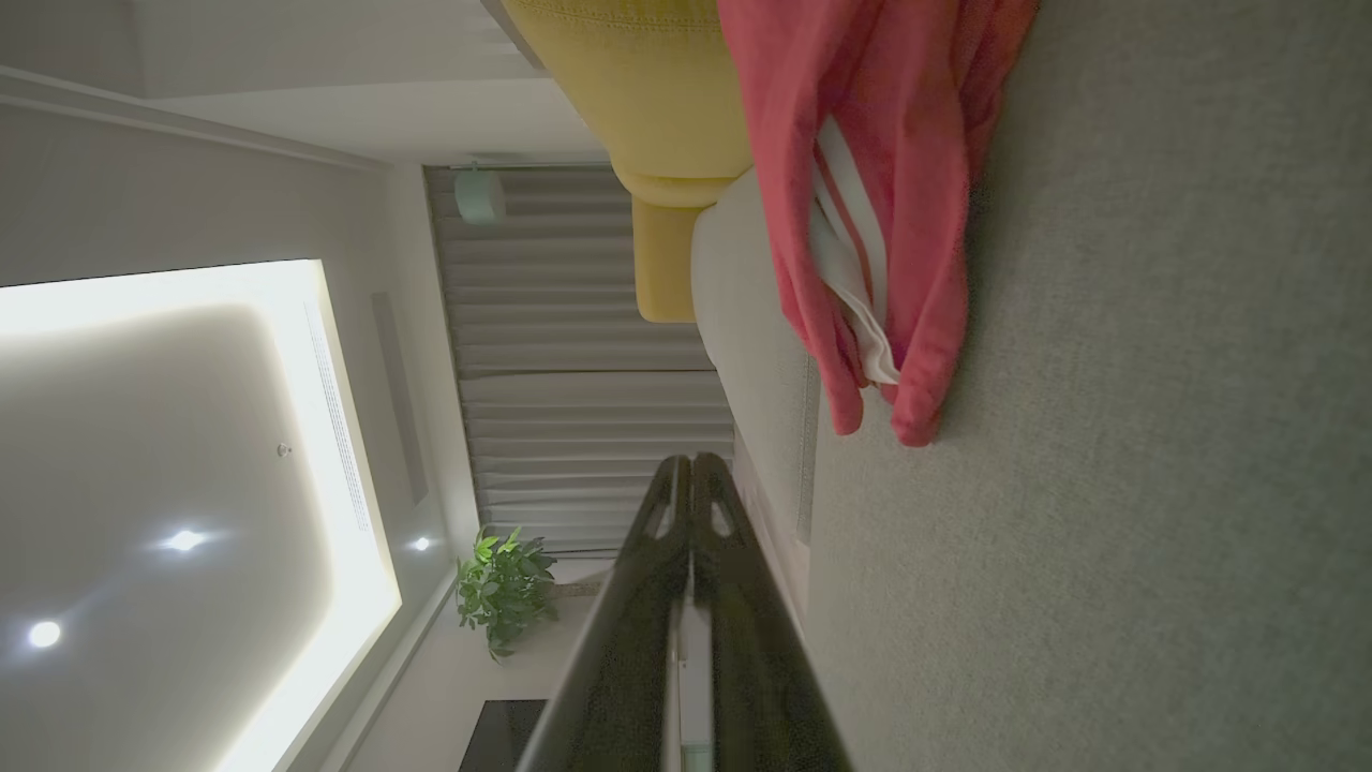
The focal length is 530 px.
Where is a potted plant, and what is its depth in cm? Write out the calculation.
Location: (502, 577)
Edge pixels: (506, 540), (508, 654)
Span in the image = √((508 − 506)² + (654 − 540)²) = 114 px
Actual span ≈ 76.5 cm
Depth = focal length × actual span / span in the image = 530 × 76.5 / 114 = 355.7 cm
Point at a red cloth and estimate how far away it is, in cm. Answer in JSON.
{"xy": [893, 65], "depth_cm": 17.2}
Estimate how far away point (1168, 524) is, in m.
0.128
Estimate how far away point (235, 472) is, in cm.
216.2
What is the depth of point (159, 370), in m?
1.855
